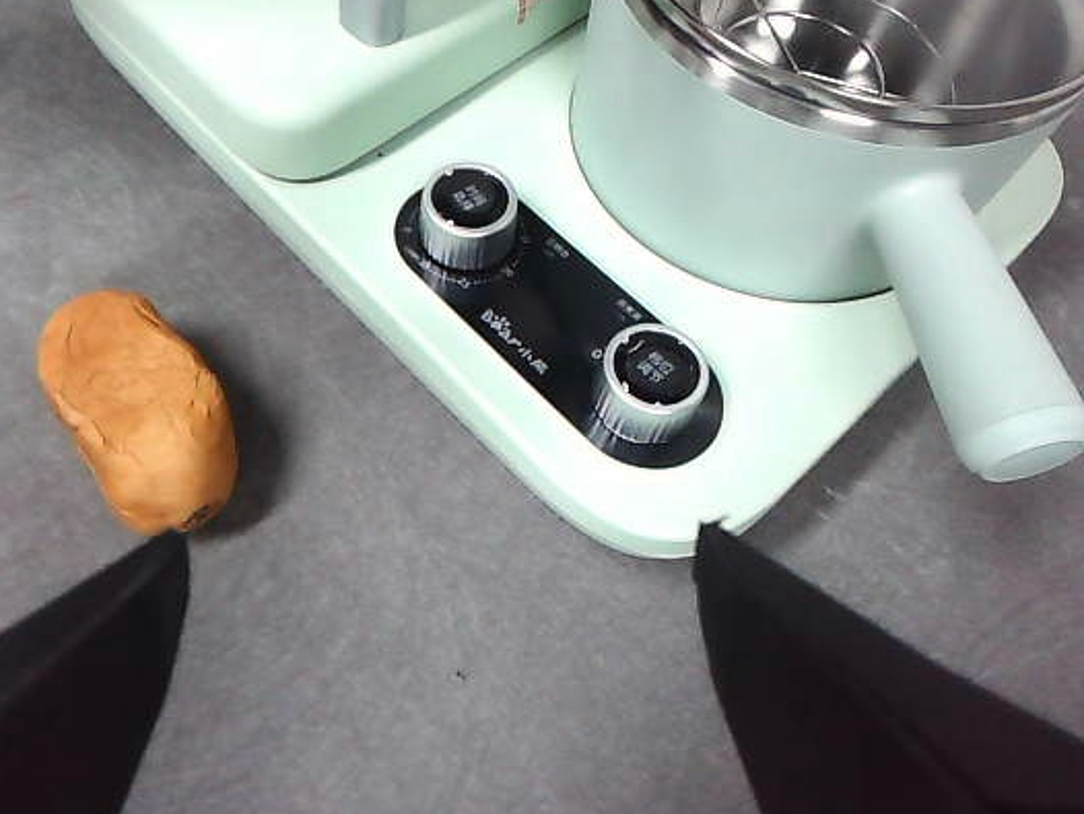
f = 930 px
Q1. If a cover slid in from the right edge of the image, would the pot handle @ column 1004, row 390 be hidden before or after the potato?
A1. Before

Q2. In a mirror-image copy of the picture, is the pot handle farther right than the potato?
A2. No

